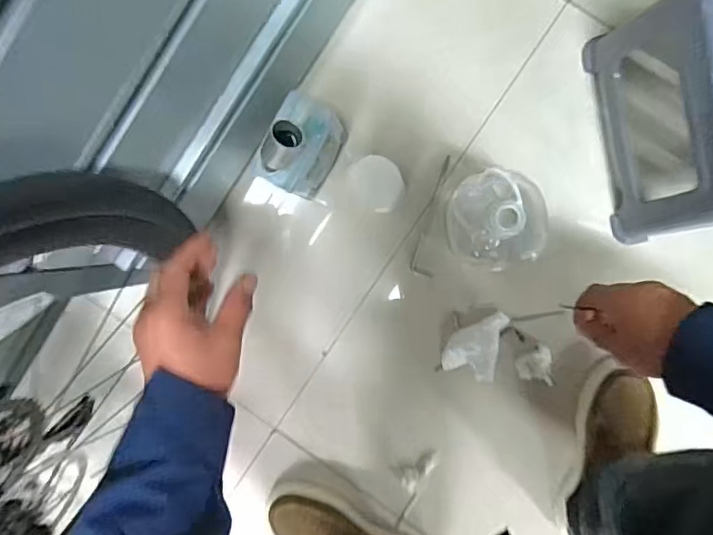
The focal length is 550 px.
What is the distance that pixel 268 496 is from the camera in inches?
34.07

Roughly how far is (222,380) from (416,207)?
469mm

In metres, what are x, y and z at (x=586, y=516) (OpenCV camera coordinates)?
(0.275, 0.297, 0.655)

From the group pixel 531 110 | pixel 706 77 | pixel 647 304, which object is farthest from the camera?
pixel 531 110

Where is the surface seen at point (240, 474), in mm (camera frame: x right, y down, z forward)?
(-184, 327, 866)

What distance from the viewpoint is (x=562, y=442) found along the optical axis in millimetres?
817

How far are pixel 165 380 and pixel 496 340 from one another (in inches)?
20.45

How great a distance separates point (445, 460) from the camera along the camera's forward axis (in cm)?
84.4

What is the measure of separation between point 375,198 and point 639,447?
1.626 ft

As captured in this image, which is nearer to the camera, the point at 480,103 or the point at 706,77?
the point at 706,77

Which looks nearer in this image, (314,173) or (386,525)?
(314,173)

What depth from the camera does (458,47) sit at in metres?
0.81

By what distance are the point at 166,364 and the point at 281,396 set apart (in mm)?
510

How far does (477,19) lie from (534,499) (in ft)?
2.34

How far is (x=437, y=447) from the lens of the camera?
0.84 m

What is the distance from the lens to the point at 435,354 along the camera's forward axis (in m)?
0.83

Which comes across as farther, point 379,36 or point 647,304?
point 379,36

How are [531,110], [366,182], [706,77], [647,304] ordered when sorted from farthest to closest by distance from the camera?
[531,110]
[366,182]
[706,77]
[647,304]

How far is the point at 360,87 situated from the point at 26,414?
61.3 centimetres

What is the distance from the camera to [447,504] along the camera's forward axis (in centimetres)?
83.5

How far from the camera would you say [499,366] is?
32.42 inches

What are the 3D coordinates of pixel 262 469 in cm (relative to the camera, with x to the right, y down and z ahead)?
(-15.2, 32.5, 88.2)

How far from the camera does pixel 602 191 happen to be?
0.79m
